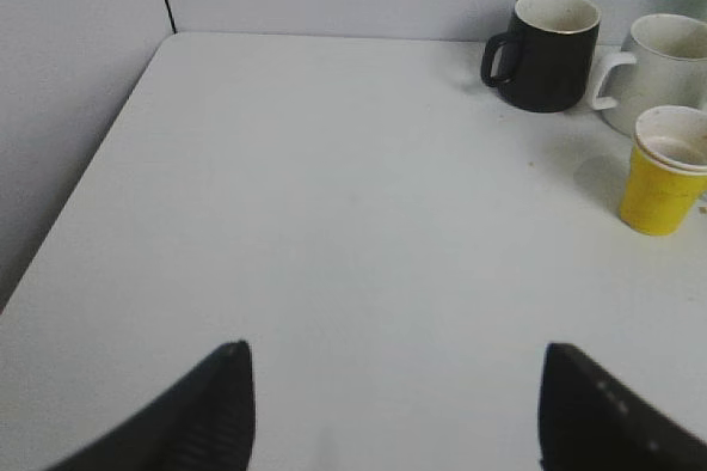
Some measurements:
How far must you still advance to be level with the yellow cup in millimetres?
363 millimetres
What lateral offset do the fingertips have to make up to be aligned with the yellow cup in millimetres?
right by 235 millimetres
